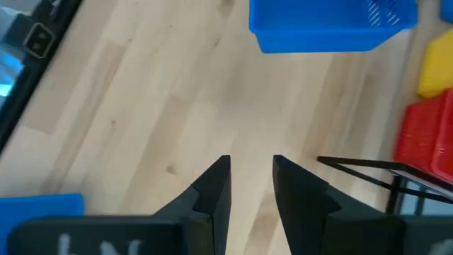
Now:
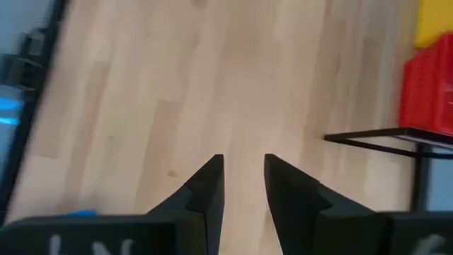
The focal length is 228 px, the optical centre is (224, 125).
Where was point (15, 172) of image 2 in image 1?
[1, 141]
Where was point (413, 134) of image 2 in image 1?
[409, 171]
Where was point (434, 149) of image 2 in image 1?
[408, 185]
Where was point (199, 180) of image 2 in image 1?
on the gripper
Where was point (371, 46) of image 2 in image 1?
[370, 82]
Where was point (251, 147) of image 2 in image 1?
[251, 156]
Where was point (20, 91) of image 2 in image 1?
[23, 53]
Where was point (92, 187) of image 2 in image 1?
[84, 170]
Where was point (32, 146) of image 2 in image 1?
[26, 116]
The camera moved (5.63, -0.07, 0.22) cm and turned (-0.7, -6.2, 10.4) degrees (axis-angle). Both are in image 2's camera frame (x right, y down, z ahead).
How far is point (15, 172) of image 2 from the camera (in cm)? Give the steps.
In image 1: (1, 141)
Lens distortion: small
With the camera's turn undone = (1, 141) rotated by (0.7, 6.2, -10.4) degrees = (51, 171)
Disparity in x = 51 - 15 = 36 px
Pixels from centre = 51 - 224 = -173 px
Depth = (focal length * move right - pixels from centre * move ahead) / disparity = (228 * 5.63 - (-173) * 0.22) / 36 = (1283.64 - (-38.06)) / 36 = 1321.7 / 36 = 36.7 cm
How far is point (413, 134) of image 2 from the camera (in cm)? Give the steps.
In image 1: (409, 171)
Lens distortion: small
With the camera's turn undone = (409, 171) rotated by (0.7, 6.2, -10.4) degrees = (459, 133)
Disparity in x = 459 - 413 = 46 px
Pixels from centre = 459 - 224 = 235 px
Depth = (focal length * move right - pixels from centre * move ahead) / disparity = (228 * 5.63 - 235 * 0.22) / 46 = (1283.64 - 51.7) / 46 = 1231.94 / 46 = 26.8 cm
